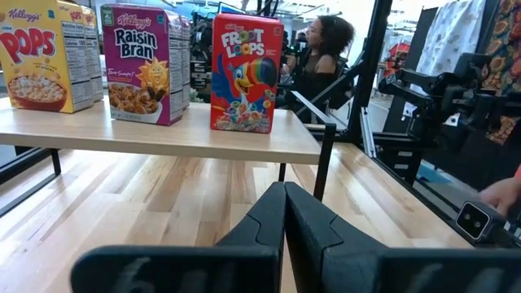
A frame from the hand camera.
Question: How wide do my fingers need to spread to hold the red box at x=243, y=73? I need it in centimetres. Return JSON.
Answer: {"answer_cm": 7.3}

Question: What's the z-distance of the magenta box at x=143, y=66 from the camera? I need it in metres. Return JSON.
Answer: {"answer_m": 0.274}

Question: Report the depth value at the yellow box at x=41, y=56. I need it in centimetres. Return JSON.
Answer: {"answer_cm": 29.1}

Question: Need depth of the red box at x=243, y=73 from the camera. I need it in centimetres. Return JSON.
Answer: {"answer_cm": 28.8}

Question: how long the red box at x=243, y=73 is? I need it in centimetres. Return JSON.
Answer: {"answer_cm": 12.3}

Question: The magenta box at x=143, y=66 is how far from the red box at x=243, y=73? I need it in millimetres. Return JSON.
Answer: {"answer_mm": 105}

